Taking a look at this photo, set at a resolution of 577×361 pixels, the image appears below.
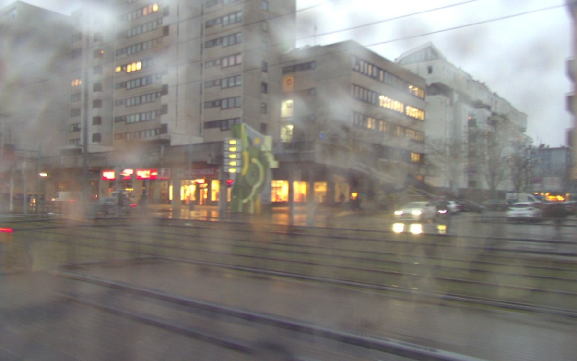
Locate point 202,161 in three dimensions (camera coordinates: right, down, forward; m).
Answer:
(-8.69, -1.85, 47.54)

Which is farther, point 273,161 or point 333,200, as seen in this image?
point 333,200

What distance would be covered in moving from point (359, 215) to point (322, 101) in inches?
1006

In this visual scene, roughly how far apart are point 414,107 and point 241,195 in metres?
44.2

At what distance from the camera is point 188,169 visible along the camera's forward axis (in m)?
51.0

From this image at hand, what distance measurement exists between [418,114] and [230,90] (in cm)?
3365

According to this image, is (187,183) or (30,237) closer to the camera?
(30,237)

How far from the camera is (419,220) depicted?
34.0 metres

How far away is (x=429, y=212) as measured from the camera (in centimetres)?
3530

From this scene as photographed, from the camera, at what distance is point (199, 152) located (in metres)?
47.8

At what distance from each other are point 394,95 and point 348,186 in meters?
18.6

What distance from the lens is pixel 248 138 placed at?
39120 millimetres

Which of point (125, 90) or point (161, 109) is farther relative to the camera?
point (125, 90)

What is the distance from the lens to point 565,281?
9199 millimetres

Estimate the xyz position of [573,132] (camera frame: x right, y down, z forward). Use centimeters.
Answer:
(2217, -364, 3947)

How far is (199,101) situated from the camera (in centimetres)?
6688

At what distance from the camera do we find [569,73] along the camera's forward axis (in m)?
40.4

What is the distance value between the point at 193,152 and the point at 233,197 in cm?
678

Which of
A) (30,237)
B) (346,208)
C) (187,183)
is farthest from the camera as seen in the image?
(187,183)

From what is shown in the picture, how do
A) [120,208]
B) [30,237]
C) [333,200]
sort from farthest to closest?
[333,200] → [120,208] → [30,237]

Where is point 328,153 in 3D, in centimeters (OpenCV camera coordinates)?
(347, -232, 4244)

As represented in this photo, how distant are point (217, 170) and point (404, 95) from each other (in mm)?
38548

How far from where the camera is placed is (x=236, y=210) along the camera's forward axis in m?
45.2
